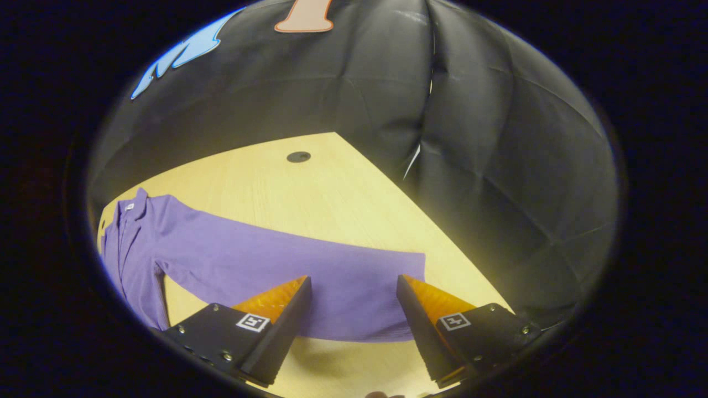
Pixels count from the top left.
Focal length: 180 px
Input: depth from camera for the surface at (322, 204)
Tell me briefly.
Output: It's about 9.8in away.
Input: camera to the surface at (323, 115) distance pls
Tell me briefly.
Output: Looks like 18.0in.
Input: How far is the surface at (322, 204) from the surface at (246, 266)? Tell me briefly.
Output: Around 5.5in, point to point.
